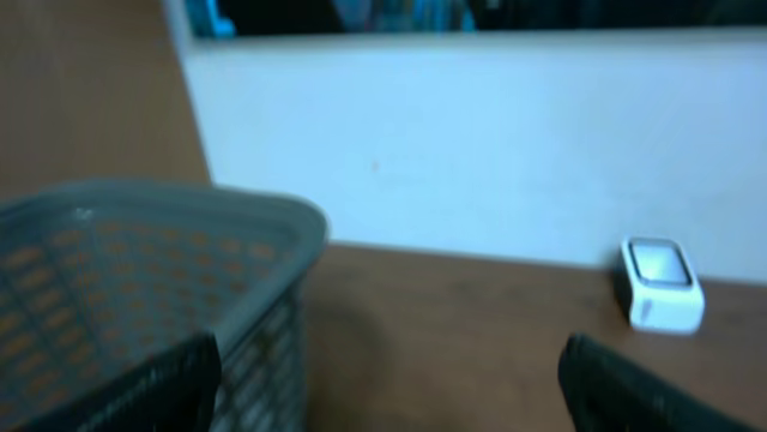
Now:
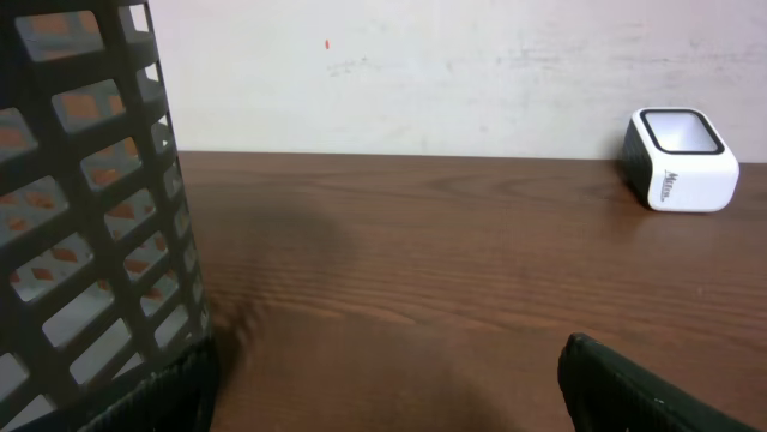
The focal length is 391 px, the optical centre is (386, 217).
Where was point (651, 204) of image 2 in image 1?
[633, 322]
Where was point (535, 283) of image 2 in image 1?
[533, 394]
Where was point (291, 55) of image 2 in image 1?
[344, 172]
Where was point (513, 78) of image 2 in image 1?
[525, 201]
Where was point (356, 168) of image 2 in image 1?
[393, 265]
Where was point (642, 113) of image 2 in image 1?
[630, 243]
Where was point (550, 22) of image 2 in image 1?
[556, 162]
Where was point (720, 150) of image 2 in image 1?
[690, 283]
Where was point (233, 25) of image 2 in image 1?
[299, 147]
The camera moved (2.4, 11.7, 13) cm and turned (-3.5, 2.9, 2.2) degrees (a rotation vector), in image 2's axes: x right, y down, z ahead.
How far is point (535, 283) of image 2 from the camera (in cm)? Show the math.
Match in image 1: (533, 394)
Lens distortion: small
With the camera's turn undone = (533, 394) rotated by (3.5, -2.9, -2.2) degrees = (513, 358)
Shift in y = 358 − 283 = 75 px
Pixels from centre = 358 − 217 = 141 px
Depth = (focal length × move down − pixels from centre × move ahead) ÷ shift = (391 × 11.7 − 141 × 13) ÷ 75 = (4574.7 − 1833) ÷ 75 = 2741.7 ÷ 75 = 36.6 cm
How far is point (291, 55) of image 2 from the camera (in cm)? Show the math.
Match in image 1: (344, 172)
Lens distortion: small
With the camera's turn undone = (344, 172) rotated by (3.5, -2.9, -2.2) degrees = (321, 149)
Shift in y = 149 − 55 = 94 px
Pixels from centre = 149 − 217 = -68 px
Depth = (focal length × move down − pixels from centre × move ahead) ÷ shift = (391 × 11.7 − (-68) × 13) ÷ 94 = (4574.7 − (-884)) ÷ 94 = 5458.7 ÷ 94 = 58.1 cm
